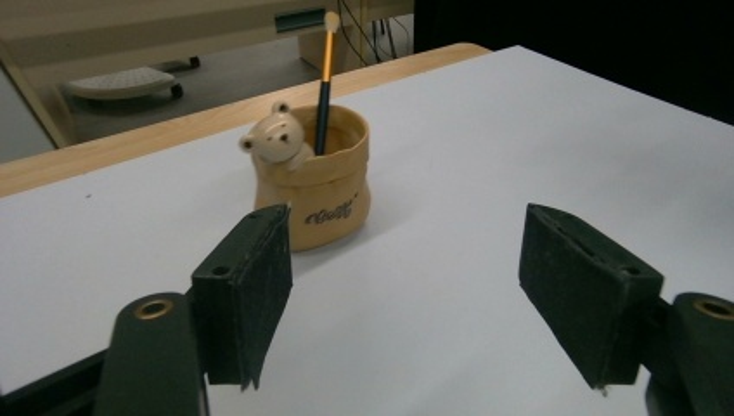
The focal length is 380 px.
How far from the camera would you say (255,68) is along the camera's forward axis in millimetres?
1930

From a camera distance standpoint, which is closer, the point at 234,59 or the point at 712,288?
the point at 712,288

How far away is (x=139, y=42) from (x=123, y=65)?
88 mm

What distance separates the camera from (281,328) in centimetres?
22.5

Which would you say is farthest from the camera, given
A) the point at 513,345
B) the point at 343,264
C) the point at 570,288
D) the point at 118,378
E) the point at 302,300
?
the point at 343,264

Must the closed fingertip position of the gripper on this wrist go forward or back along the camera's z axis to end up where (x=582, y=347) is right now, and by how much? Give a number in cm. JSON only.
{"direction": "back", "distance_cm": 3.5}

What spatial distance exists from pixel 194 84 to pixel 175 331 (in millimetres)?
1992

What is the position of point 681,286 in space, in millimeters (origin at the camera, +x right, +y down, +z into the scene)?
(211, 53, 250)

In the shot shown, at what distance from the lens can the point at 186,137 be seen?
41.0cm

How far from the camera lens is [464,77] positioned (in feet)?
1.612

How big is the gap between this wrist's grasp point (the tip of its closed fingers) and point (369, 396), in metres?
0.124

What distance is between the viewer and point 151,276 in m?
0.251

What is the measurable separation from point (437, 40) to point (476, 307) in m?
1.328

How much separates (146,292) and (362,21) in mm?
1522

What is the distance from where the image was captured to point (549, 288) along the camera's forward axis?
9.1 cm

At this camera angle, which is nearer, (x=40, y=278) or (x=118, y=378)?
(x=118, y=378)

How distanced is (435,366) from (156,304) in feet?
0.573

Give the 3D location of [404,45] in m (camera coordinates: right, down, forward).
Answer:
(0.183, -0.809, 1.869)

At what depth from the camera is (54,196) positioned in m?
0.306

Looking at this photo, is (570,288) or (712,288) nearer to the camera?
(570,288)

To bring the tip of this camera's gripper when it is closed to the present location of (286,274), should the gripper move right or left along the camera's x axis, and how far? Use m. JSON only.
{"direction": "left", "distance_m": 0.030}

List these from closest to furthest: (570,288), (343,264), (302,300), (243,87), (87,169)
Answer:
(570,288) < (302,300) < (343,264) < (87,169) < (243,87)

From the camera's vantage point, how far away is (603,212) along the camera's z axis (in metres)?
0.304

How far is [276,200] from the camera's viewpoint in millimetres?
237

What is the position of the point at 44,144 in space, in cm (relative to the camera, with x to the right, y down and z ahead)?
(-99.2, -19.5, 114.3)

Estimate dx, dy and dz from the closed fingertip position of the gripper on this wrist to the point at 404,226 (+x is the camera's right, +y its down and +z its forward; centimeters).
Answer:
(1.9, 0.6, 17.6)

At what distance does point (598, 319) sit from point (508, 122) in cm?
37.0
